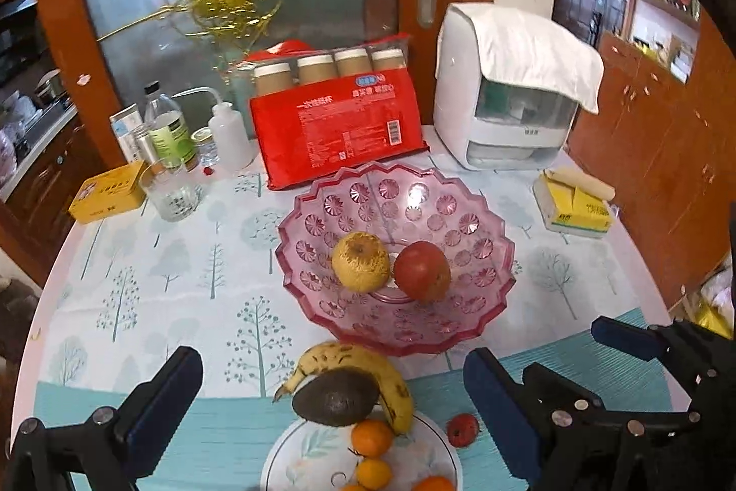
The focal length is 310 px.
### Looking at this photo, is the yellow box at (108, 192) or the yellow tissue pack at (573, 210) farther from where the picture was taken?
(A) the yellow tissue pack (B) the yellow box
(B)

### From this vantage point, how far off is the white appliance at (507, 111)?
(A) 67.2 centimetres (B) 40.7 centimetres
(B)

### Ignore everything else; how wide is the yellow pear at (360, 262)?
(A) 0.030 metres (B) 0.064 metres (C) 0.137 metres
(B)

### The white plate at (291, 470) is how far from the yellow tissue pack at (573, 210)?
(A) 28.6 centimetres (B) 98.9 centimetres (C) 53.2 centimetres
(C)

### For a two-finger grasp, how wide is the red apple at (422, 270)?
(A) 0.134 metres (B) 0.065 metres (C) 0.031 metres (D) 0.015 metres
(B)

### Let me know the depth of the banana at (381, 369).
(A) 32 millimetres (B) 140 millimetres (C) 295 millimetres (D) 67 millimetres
(C)

